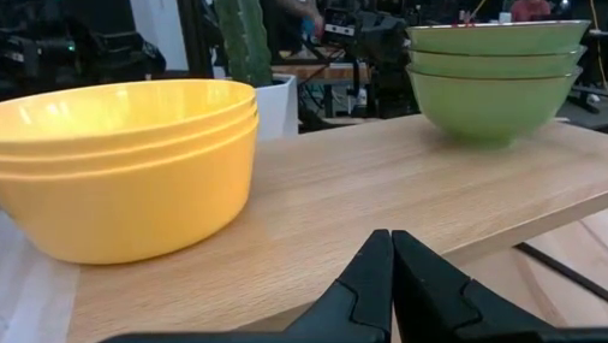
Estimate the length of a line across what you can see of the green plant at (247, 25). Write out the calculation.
Physical span ~ 6.0 cm
Edges: (222, 31), (262, 22)
Span in pixels = sqrt((262 - 222)**2 + (31 - 22)**2) = 41 px
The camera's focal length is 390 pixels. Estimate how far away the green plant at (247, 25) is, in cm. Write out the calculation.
Distance = focal length * physical span / span in pixels = 390 * 6.0 / 41 = 57.1 cm
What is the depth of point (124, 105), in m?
0.221
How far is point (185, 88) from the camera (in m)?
0.227
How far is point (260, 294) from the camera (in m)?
0.146
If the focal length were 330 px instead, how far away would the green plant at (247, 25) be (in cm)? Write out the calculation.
Distance = focal length * physical span / span in pixels = 330 * 6.0 / 41 = 48.3 cm
